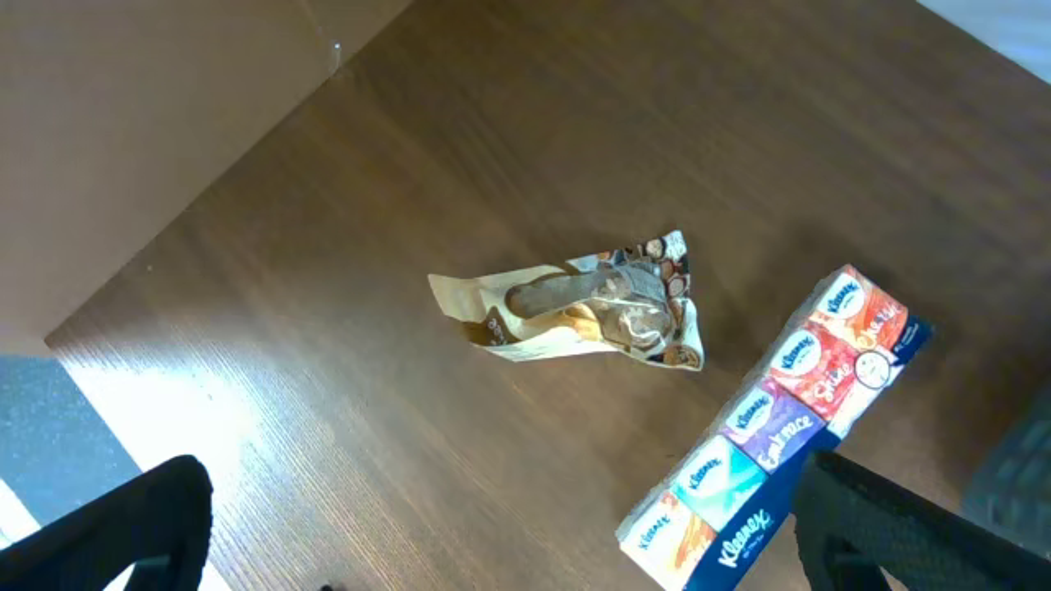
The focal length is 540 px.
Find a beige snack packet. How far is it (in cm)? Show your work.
Pixel: (596, 304)
Endpoints: (468, 339), (689, 299)
Apparent span = √((689 − 468)² + (339 − 299)²) = 225 px
Physical span ≈ 17.6 cm
Depth = focal length × physical span / apparent span = 540 × 17.6 / 225 = 42.2 cm
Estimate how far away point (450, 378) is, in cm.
45.9
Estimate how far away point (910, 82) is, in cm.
48.3
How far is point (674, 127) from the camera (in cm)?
49.4
